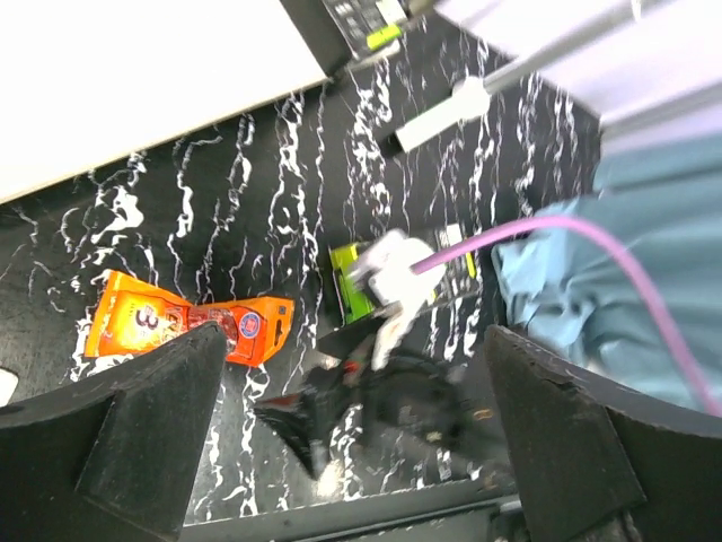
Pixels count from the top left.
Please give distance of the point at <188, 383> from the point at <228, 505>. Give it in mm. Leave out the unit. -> 389
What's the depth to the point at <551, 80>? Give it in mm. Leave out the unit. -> 844
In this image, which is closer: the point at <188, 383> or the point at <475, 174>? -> point at <188, 383>
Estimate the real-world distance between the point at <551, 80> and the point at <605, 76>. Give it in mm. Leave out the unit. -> 95
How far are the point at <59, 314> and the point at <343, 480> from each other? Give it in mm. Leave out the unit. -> 344
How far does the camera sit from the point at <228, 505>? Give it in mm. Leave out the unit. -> 436
